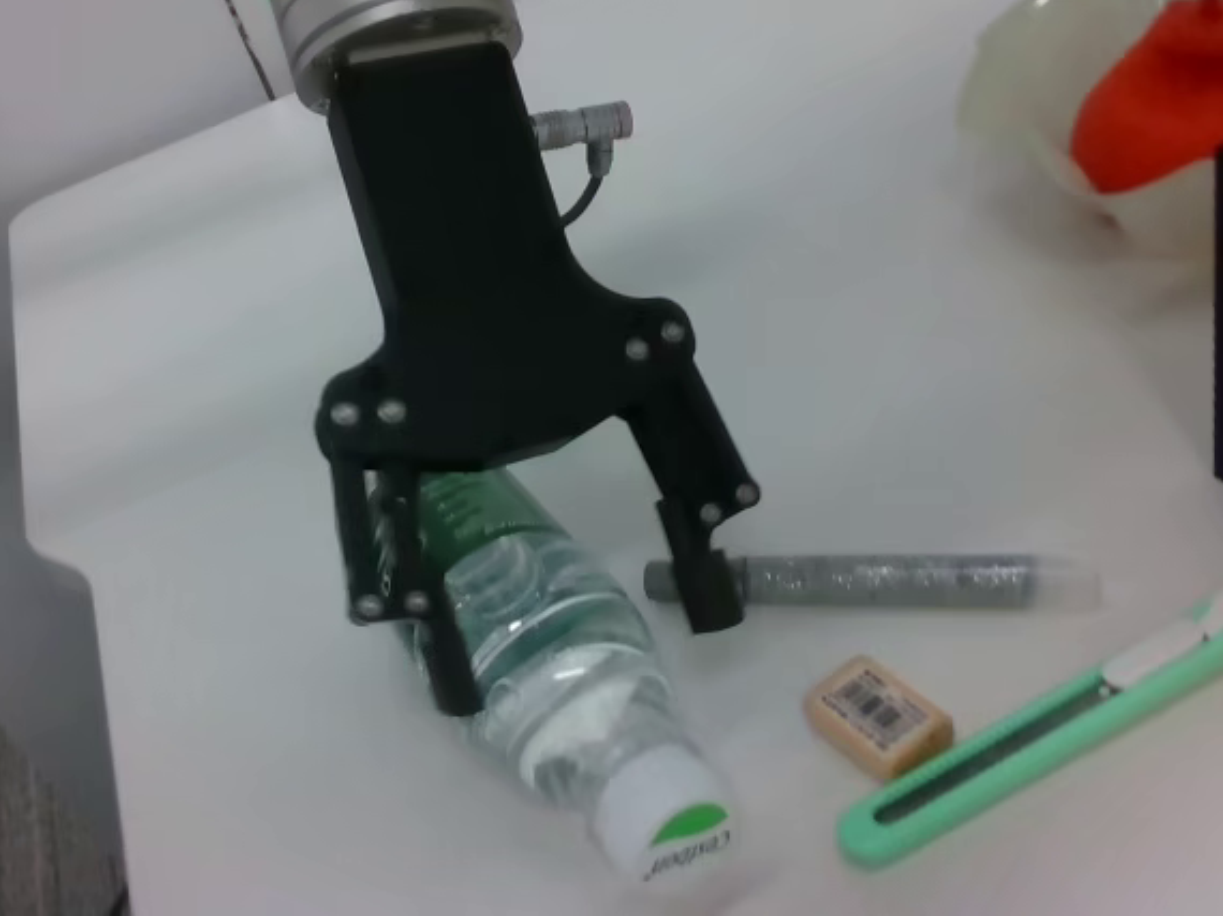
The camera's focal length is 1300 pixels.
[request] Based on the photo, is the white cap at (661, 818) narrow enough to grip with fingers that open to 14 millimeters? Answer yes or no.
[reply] No
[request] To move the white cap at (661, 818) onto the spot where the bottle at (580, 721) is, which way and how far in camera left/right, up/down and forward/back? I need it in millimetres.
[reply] Left 18 millimeters, up 16 millimeters, forward 25 millimeters
